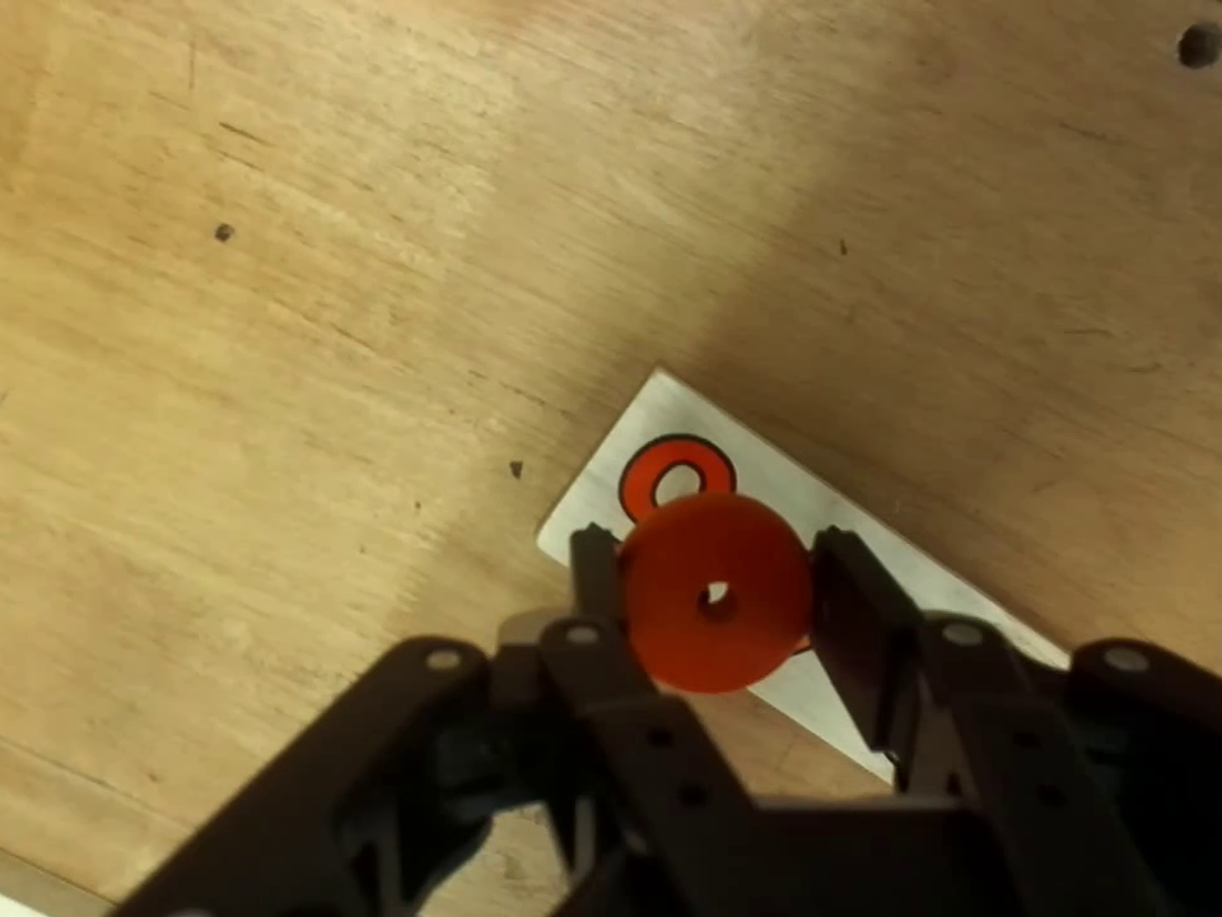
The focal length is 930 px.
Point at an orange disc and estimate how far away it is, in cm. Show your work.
Pixel: (712, 555)
Edge pixels: (704, 493), (731, 689)
Size in the image = sqrt((731 - 704)**2 + (689 - 493)**2) = 198 px
True size ~ 3.5 cm
Distance from the camera = focal length * true size / size in the image = 930 * 3.5 / 198 = 16.4 cm
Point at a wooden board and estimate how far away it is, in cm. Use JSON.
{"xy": [909, 212], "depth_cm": 21.5}
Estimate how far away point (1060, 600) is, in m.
0.24
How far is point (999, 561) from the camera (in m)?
0.23
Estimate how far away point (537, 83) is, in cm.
21.5
